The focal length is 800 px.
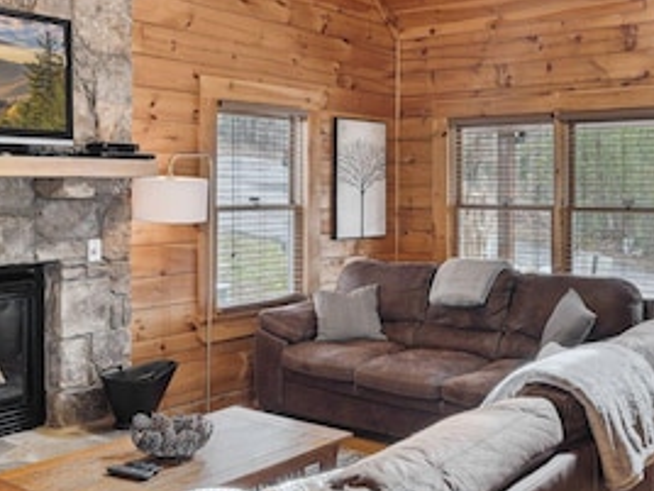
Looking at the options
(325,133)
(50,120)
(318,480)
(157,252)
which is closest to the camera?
(318,480)

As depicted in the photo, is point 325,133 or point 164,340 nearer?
point 164,340

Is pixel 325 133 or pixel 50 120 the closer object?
pixel 50 120

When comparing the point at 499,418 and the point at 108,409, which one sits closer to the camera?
the point at 499,418

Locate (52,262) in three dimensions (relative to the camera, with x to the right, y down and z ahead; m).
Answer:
(-1.41, 0.08, 4.43)

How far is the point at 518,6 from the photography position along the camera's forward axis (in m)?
5.86

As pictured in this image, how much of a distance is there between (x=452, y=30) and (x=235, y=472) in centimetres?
437

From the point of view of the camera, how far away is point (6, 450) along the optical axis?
4102 millimetres

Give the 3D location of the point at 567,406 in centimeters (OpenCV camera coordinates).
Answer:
(60, 40, 196)

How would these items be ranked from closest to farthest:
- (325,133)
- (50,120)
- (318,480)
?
(318,480) < (50,120) < (325,133)

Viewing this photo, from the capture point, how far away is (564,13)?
5635 mm

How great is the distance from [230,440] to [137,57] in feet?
8.25

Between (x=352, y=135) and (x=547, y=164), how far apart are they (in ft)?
4.96

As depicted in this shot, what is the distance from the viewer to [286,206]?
5.81 meters

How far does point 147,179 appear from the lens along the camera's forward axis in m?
4.47

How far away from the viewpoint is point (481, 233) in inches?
247

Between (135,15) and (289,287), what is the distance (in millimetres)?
2149

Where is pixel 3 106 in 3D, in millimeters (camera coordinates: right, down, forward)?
(-1527, -678, 4033)

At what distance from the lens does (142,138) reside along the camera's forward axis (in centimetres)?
487

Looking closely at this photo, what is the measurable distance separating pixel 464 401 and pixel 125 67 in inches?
103

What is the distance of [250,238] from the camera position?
557 centimetres

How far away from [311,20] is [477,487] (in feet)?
15.7

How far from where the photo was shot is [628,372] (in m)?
2.19
